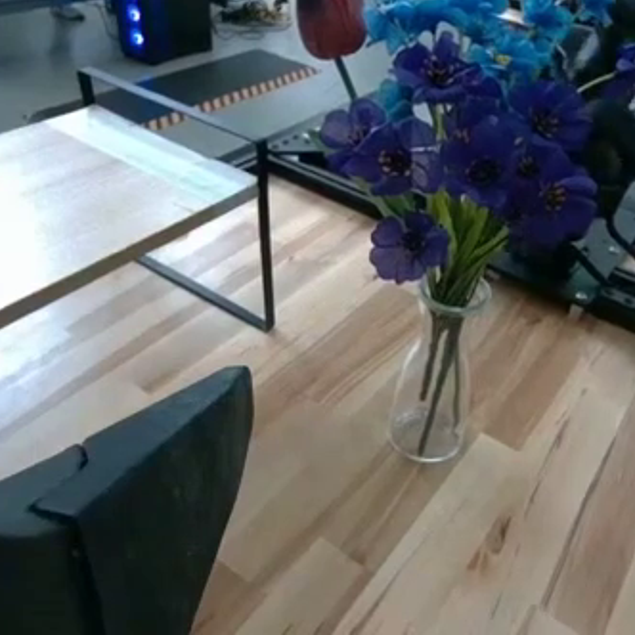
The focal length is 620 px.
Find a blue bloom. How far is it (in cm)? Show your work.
Pixel: (408, 253)
Endpoints: (369, 256), (447, 238)
Span in the image = √((447 - 369)² + (256 - 238)²) = 80 px
Physical span ≈ 3.6 cm
Distance from the camera = focal length × physical span / span in the image = 620 × 3.6 / 80 = 27.9 cm
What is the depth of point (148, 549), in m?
0.07
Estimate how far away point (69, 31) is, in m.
3.59
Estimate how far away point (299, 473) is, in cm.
44.0
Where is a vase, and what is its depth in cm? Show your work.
Pixel: (429, 414)
Endpoints: (404, 362), (469, 374)
Span in the image = √((469 - 404)² + (374 - 362)²) = 66 px
Physical span ≈ 4.7 cm
Distance from the camera = focal length × physical span / span in the image = 620 × 4.7 / 66 = 44.2 cm
